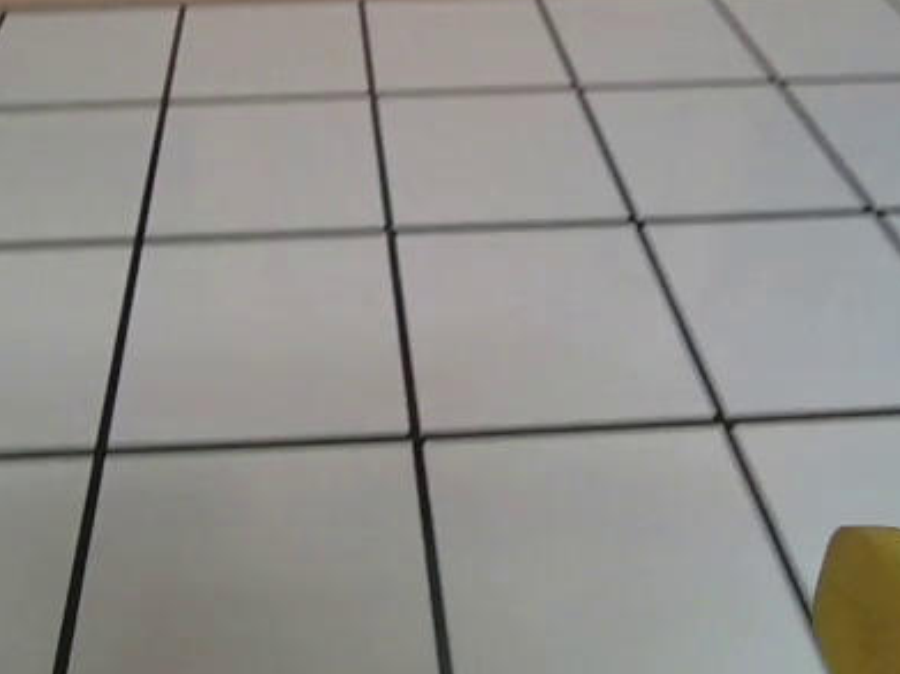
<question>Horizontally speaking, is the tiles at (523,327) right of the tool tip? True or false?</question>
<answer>true</answer>
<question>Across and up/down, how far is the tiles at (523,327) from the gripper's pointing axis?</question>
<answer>You'd move 57 mm to the right and 101 mm down.</answer>
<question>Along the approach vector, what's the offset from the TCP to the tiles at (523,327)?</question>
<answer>About 208 mm along the axis.</answer>
